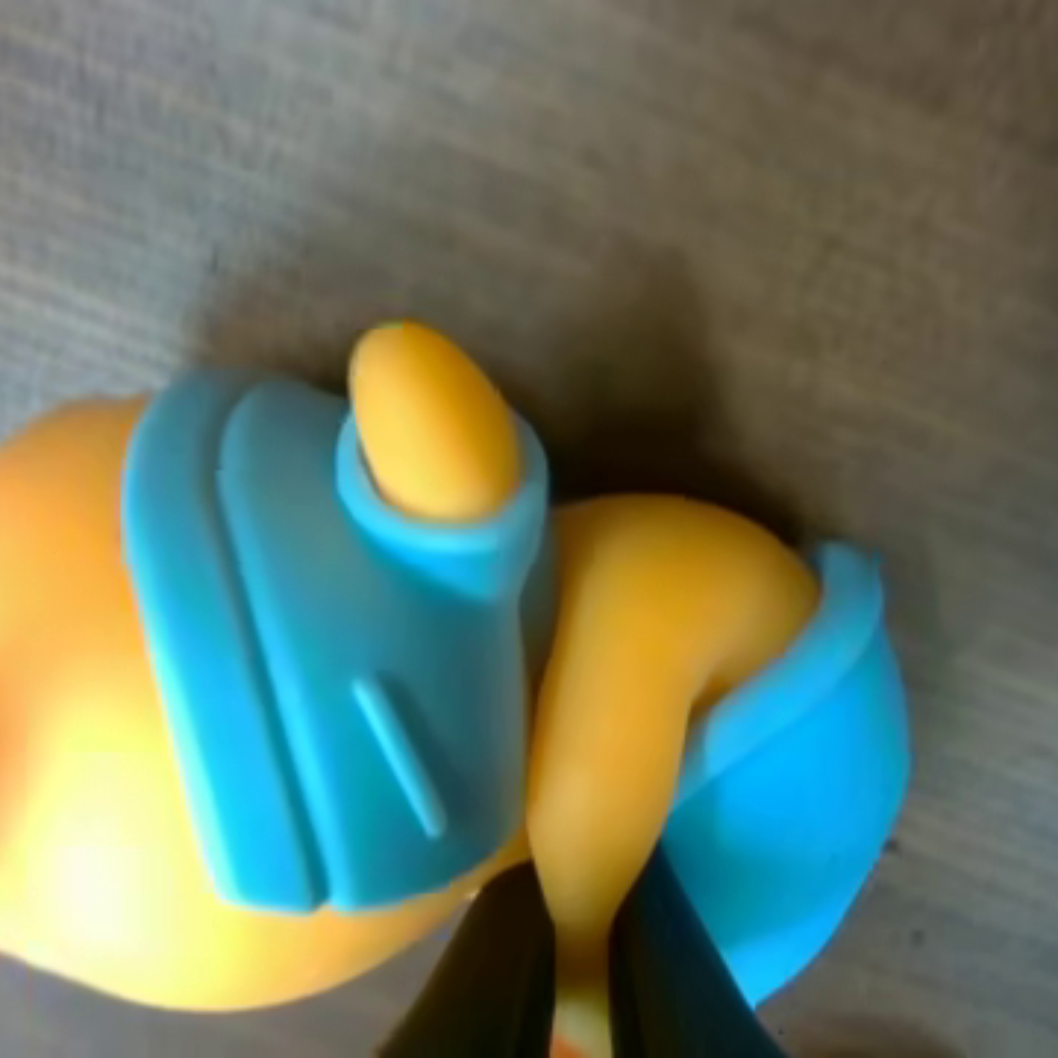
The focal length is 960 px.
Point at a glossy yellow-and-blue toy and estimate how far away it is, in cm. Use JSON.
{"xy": [307, 680], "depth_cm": 7.0}
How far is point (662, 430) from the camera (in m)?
0.10
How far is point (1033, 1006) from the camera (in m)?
0.14
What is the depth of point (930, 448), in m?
0.10
